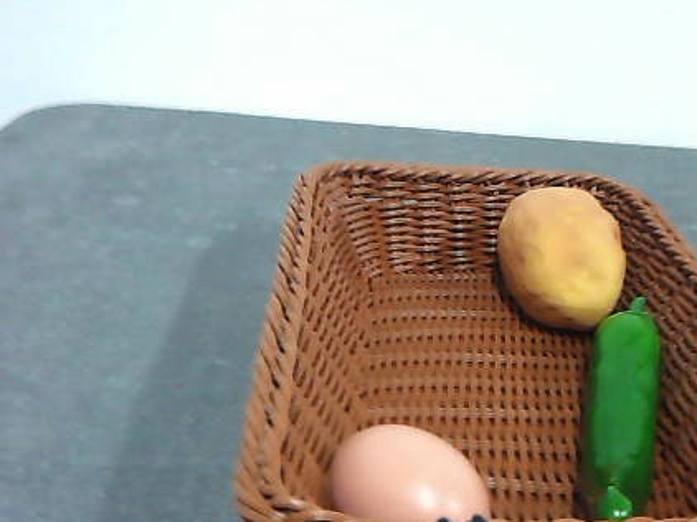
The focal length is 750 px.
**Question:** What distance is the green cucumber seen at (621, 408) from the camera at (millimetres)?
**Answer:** Roughly 296 mm

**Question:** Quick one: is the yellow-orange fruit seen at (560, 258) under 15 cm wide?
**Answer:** Yes

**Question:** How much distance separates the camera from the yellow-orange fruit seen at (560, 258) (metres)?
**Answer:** Roughly 0.36 m

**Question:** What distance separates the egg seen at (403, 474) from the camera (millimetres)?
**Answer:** Roughly 235 mm

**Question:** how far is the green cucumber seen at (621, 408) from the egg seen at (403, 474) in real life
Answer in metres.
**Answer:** Roughly 0.10 m

